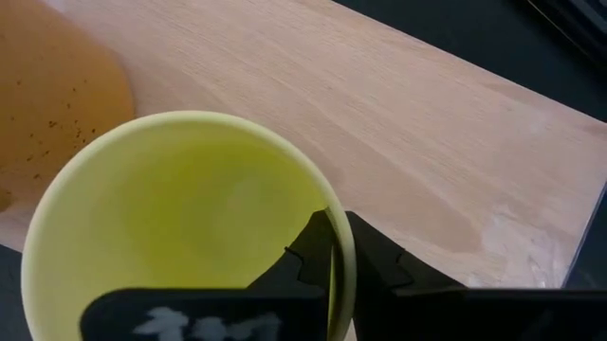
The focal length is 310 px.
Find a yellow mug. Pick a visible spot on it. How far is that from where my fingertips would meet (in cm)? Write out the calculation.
Where the fingertips would meet: at (334, 222), depth ≈ 10.9 cm
Yellow mug: at (175, 207), depth ≈ 13.7 cm
Forward = object depth − fingertip depth = 13.7 − 10.9 = 2.8 cm
Right of the fingertips ≈ -6.9 cm
Down from the fingertips ≈ -0.2 cm
Straight-line distance = √(forward² + right² + down²) = √(2.8² + (-6.9)² + (-0.2)²) = 7.4 cm
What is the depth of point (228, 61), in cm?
16.5
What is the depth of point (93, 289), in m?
0.11
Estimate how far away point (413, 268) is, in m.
0.07
